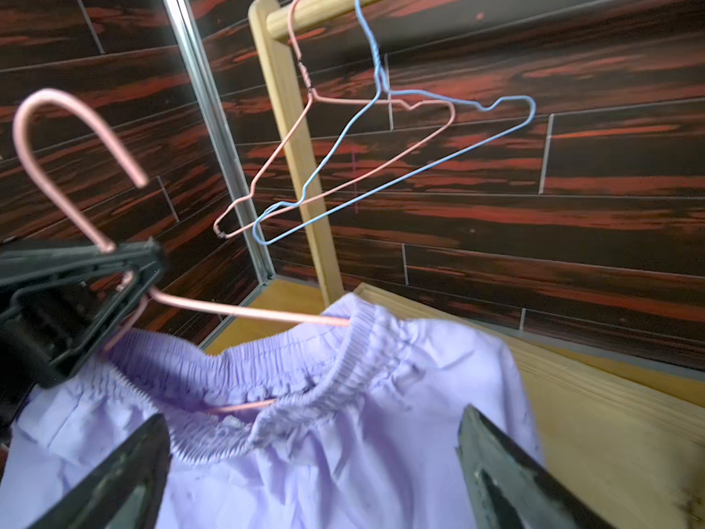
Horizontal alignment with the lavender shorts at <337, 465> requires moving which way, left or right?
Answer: Right.
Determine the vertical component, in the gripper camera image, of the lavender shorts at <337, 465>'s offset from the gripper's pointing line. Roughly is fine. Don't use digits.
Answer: Down ten centimetres.
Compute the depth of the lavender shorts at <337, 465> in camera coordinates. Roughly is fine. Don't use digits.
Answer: Eighteen centimetres.
